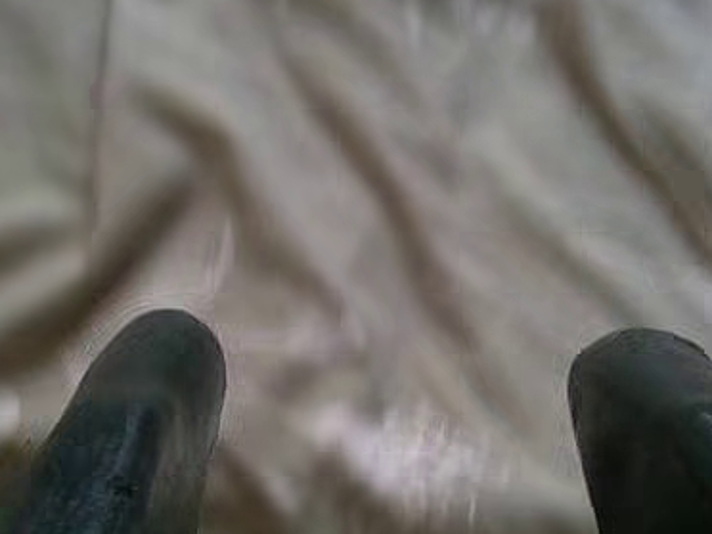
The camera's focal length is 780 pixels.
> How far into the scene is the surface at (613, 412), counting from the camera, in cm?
The depth is 9.2 centimetres.
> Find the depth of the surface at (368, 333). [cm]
Around 30.2 centimetres.
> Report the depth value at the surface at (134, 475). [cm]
Depth: 6.4 centimetres.
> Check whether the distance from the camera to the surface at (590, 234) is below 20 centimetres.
No.
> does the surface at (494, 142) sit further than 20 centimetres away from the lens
Yes.
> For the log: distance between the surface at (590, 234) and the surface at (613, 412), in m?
Close to 0.263 metres.
